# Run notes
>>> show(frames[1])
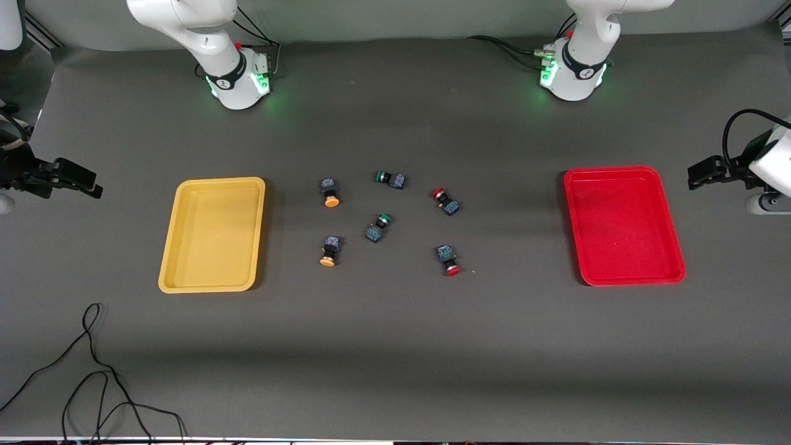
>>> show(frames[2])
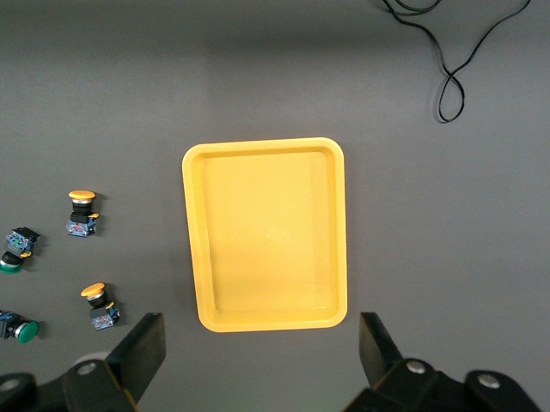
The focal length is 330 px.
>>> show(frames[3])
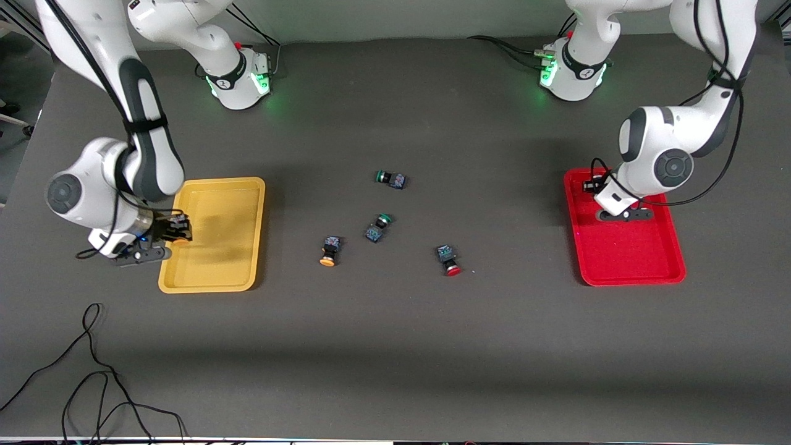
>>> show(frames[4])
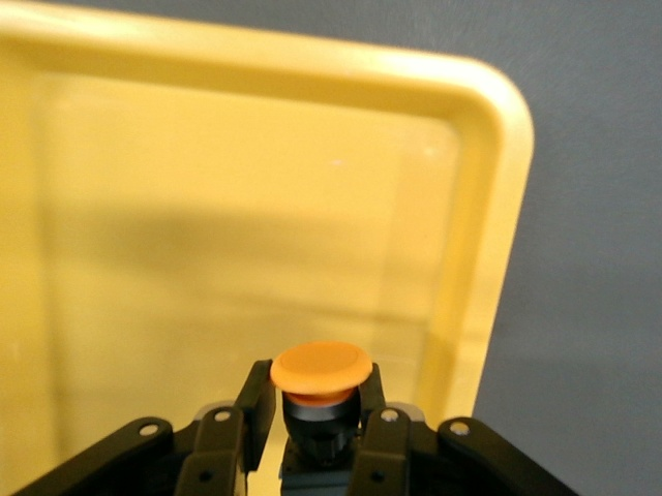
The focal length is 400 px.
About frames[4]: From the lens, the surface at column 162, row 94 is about 0.202 m away.
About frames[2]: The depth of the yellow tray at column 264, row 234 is 0.594 m.
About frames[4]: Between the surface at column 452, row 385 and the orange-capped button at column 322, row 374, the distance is 0.110 m.
